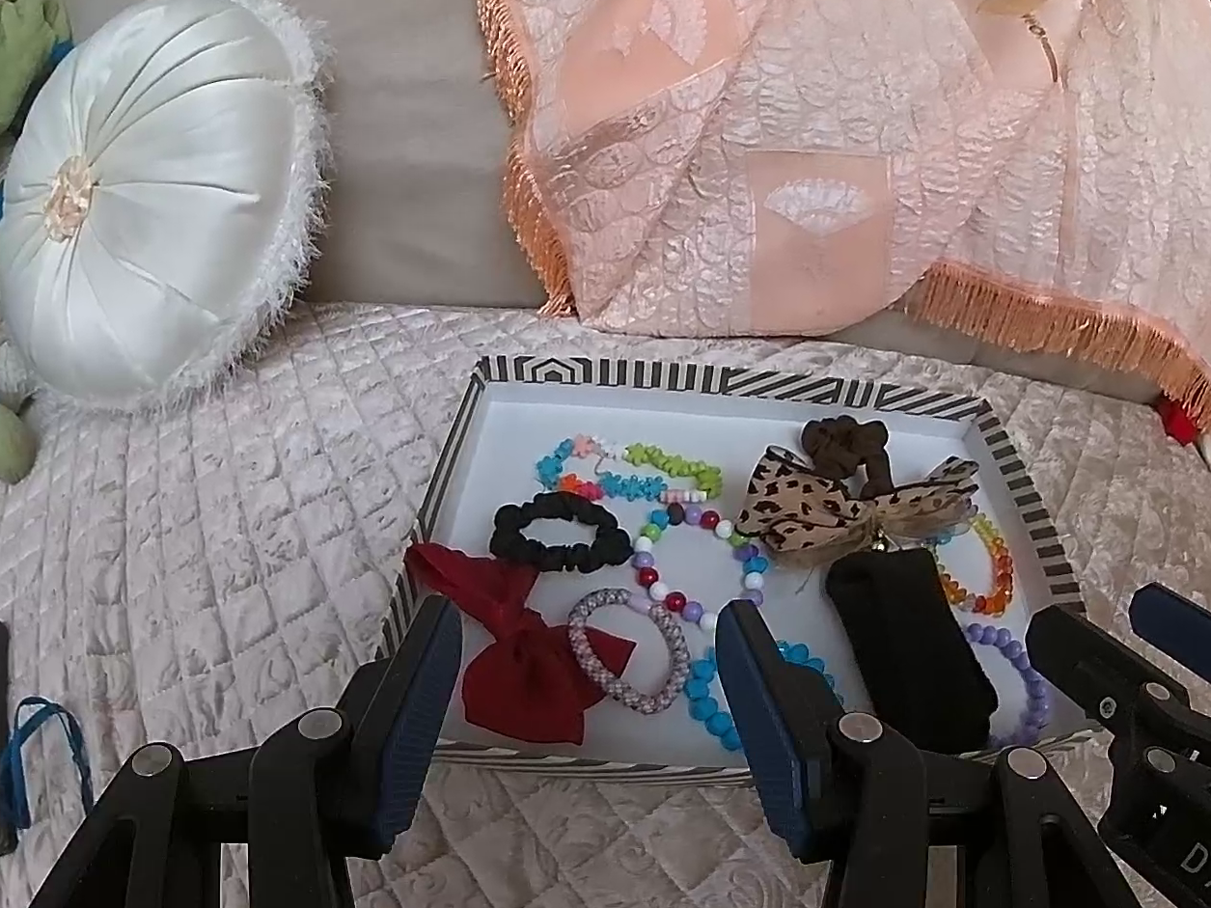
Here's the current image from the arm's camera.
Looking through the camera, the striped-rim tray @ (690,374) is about 34.5 centimetres away.
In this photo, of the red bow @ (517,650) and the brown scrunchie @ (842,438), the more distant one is the brown scrunchie.
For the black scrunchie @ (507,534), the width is 6.6 centimetres.
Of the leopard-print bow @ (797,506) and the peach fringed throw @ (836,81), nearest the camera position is the leopard-print bow.
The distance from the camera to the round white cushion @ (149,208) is 30.8 centimetres.
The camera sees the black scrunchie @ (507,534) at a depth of 27.3 centimetres.
